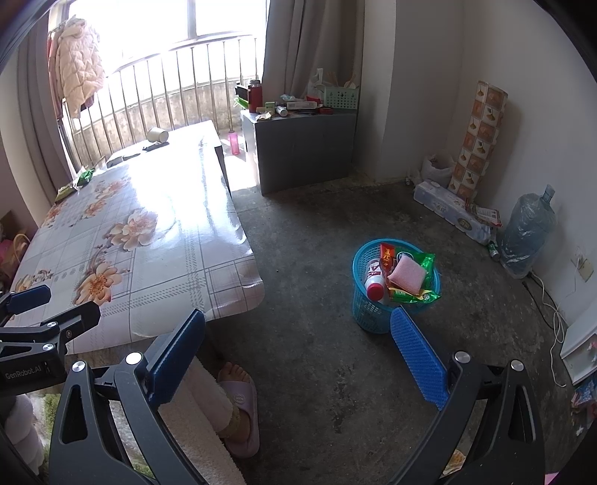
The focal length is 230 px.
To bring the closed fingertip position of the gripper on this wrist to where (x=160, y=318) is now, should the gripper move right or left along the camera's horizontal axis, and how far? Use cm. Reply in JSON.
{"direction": "left", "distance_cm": 13.8}

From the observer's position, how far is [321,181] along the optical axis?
1288mm

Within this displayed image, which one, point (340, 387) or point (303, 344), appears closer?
point (340, 387)

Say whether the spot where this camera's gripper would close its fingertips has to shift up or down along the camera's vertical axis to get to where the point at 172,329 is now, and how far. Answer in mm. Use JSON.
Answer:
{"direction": "down", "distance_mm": 44}

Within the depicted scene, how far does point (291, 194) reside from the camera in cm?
121.3

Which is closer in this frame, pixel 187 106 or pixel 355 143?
pixel 355 143

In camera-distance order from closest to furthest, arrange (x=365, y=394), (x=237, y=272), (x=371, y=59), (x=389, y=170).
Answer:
(x=237, y=272)
(x=365, y=394)
(x=371, y=59)
(x=389, y=170)

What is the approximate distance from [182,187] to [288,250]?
0.59 m

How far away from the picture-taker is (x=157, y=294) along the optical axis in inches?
8.41

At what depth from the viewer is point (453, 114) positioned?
3.533 ft

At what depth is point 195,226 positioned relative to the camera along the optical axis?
0.29m

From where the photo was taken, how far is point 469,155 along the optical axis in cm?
92.0

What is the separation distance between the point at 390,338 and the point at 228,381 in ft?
1.66

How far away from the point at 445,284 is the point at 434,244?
23.1cm

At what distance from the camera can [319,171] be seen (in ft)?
4.04

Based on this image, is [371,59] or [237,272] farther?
[371,59]

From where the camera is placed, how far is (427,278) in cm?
54.4

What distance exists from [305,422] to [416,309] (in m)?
0.41

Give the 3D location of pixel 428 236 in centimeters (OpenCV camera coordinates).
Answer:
(64.4, -4.8, 98.6)

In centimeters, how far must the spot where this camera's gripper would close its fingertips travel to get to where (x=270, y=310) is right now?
63.6

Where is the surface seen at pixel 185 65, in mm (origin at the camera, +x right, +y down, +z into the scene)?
(-1028, -1667, 1442)

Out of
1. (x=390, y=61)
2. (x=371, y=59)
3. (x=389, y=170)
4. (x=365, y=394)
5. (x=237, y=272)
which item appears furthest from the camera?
(x=389, y=170)

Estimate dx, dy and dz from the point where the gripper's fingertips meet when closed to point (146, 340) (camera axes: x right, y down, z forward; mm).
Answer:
(-152, 58, 52)

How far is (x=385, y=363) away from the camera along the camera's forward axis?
0.59 metres

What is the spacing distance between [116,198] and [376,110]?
1251 mm

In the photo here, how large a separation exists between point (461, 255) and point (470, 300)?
0.852 ft

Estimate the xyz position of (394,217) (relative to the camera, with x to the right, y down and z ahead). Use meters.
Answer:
(0.495, -0.144, 1.081)
